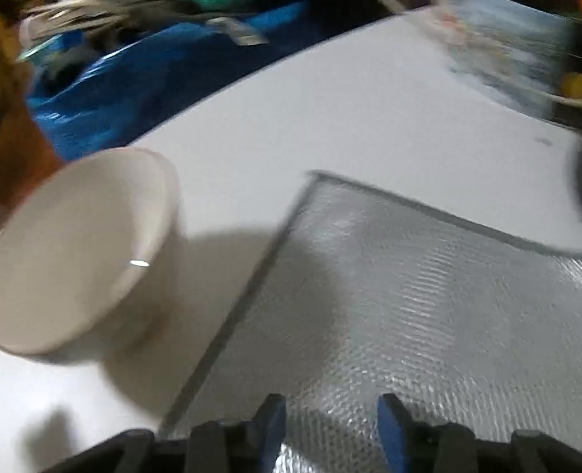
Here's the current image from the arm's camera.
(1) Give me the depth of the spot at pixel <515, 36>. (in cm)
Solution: Approx. 23.1 centimeters.
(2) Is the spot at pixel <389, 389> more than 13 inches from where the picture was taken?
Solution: Nope.
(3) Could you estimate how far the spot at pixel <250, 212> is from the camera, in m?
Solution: Approx. 0.249 meters.
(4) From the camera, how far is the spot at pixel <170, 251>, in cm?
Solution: Approx. 17.0 centimeters.
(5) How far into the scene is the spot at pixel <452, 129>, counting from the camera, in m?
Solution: Approx. 0.267 meters.
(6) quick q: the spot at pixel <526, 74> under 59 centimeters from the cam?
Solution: Yep.
